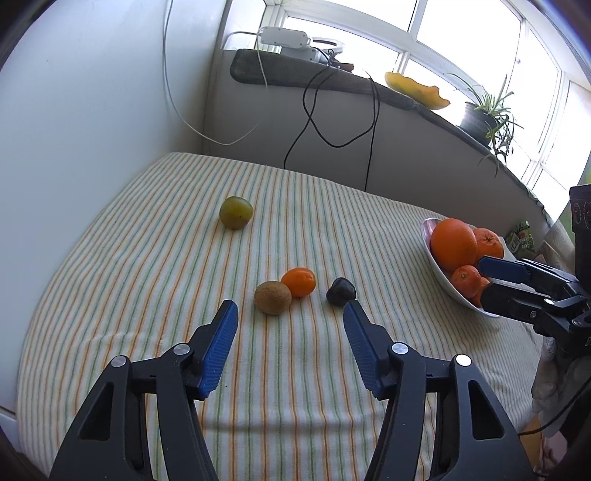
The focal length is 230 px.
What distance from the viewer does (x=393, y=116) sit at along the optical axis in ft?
1.40

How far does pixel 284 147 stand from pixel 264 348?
1.493 ft

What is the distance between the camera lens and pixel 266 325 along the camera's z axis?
15.8cm

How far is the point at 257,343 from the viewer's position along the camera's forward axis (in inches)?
5.72

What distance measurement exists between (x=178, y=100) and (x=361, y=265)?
383 mm

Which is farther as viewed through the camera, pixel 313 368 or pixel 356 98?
pixel 356 98

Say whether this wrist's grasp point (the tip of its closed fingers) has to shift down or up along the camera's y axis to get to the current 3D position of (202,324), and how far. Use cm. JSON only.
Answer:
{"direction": "down", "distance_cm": 2.1}

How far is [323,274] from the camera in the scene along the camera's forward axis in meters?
0.21

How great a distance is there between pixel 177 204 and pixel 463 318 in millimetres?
358

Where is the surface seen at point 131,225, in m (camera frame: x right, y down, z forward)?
(-0.164, -0.020, 0.191)

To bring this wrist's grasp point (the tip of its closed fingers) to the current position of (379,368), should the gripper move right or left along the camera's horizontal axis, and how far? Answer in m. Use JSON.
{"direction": "right", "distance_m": 0.031}

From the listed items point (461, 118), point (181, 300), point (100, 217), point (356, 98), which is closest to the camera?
point (181, 300)

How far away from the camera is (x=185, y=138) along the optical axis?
37.9 centimetres

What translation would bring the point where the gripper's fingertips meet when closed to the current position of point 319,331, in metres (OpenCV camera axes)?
(0.021, 0.030, 0.031)

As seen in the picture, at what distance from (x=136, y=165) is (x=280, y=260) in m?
0.24

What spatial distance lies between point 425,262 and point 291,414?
24.5cm

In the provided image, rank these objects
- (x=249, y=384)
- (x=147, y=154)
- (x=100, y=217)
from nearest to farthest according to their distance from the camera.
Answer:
1. (x=249, y=384)
2. (x=100, y=217)
3. (x=147, y=154)

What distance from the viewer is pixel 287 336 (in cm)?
15.4

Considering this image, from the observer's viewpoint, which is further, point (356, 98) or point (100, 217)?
point (356, 98)

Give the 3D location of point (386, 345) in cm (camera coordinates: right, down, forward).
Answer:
(3.7, 3.9, 7.7)

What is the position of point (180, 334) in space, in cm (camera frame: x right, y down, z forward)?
(-7.6, 6.1, 13.4)

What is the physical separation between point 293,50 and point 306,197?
15.46 inches

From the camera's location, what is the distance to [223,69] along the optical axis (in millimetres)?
365

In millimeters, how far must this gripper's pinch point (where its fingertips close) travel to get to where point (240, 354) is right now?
51

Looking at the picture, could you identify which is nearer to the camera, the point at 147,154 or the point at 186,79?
the point at 147,154

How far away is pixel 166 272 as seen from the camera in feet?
0.55

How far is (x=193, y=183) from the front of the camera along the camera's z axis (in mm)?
264
